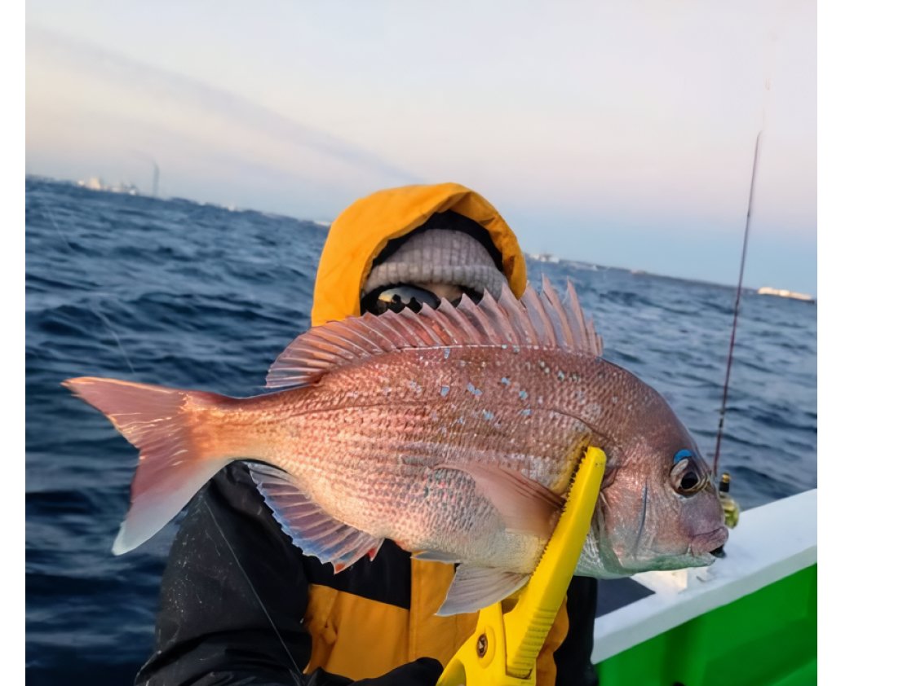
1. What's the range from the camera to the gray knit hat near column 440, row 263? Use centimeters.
Around 115.8 cm.
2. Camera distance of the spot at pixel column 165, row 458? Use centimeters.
It's roughly 77.9 cm from the lens.
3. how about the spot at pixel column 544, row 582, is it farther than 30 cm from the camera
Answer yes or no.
Yes.
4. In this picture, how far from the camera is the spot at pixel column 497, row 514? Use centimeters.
The spot at pixel column 497, row 514 sits about 74.6 cm away.
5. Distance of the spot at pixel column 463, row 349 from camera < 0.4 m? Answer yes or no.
No.
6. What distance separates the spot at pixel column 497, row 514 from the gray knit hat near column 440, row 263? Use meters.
It's about 0.516 m.
